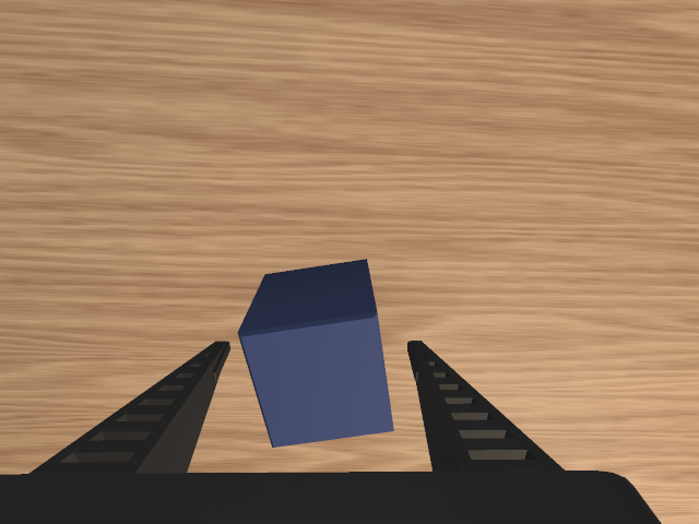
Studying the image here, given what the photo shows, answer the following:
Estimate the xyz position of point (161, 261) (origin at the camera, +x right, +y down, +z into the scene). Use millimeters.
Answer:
(-92, 0, 183)

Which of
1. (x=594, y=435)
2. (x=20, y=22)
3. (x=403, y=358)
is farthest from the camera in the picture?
(x=594, y=435)

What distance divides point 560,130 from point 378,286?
109mm

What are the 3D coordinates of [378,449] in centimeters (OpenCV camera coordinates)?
(1.8, 11.5, 23.1)

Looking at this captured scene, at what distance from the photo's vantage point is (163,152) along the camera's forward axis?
165mm

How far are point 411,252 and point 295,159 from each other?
0.070 m

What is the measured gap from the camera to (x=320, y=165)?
16.8cm

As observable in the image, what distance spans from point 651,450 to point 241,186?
0.292 meters

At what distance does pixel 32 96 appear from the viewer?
0.510 feet

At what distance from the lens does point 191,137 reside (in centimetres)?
16.3

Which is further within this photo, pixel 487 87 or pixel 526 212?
pixel 526 212

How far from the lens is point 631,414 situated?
0.740 ft

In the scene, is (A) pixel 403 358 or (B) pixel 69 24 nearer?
(B) pixel 69 24

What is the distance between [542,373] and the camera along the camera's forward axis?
0.213 meters

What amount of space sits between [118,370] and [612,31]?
283 mm

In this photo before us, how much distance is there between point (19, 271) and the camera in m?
0.183

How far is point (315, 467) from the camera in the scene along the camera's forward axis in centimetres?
23.5
